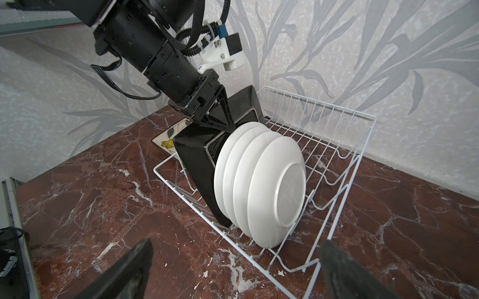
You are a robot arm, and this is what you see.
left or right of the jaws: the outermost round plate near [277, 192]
Right.
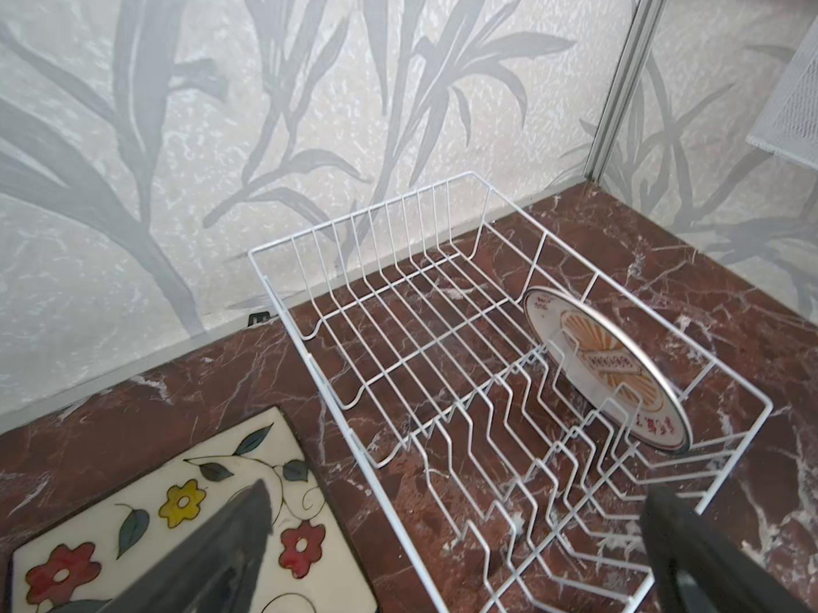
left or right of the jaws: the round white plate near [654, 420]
Right.
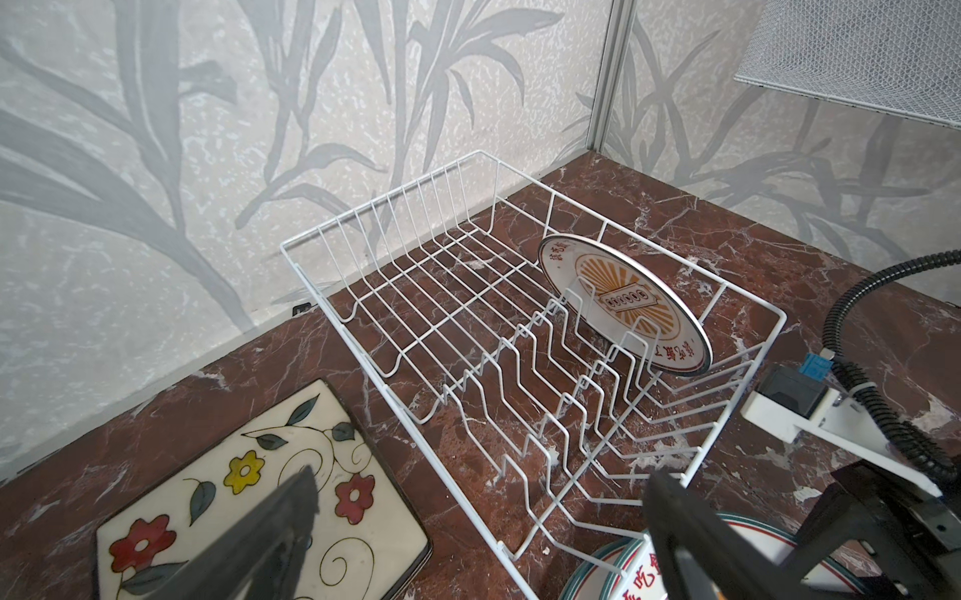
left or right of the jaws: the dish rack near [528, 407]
Right.
